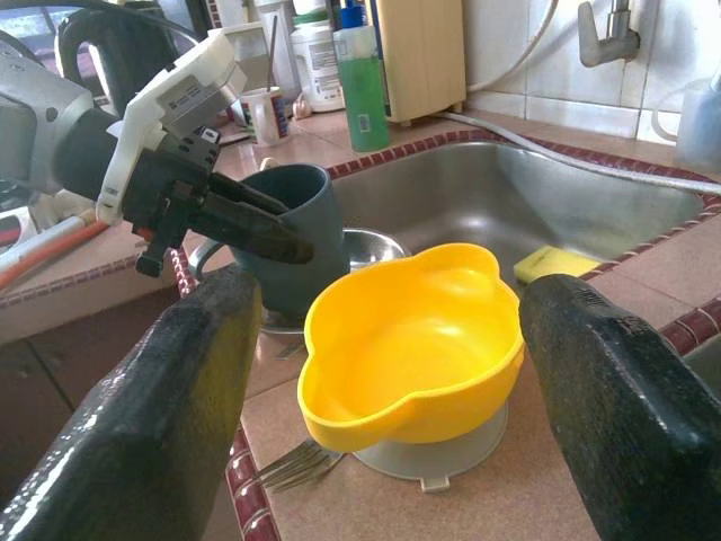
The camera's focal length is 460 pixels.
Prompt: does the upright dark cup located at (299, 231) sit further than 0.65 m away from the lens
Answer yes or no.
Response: No.

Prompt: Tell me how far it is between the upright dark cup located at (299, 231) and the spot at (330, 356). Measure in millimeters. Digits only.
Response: 93

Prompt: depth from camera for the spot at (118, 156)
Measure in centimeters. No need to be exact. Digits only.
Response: 23

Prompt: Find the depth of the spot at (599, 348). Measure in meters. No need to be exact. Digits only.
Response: 0.07

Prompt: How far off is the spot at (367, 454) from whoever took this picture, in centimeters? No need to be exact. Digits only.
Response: 23

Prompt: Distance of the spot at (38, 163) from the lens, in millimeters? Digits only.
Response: 246

